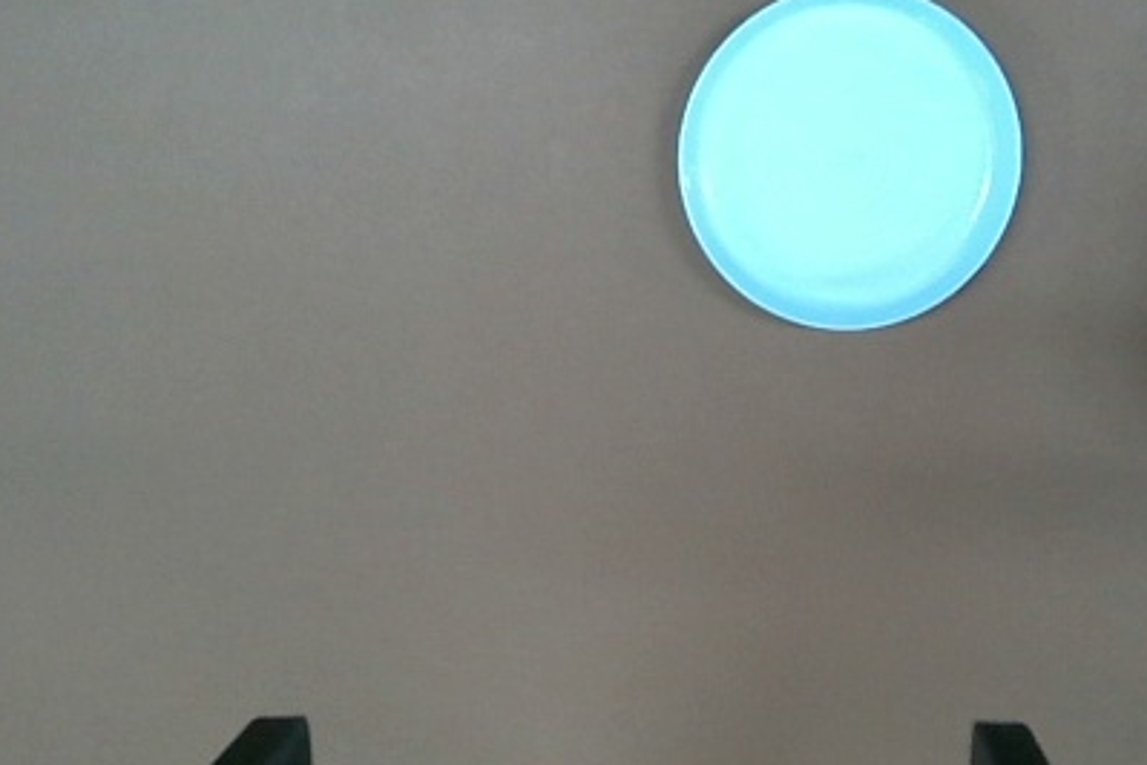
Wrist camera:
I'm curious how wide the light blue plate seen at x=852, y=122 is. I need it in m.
0.186 m
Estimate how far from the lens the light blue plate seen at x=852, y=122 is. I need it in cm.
61.2 cm
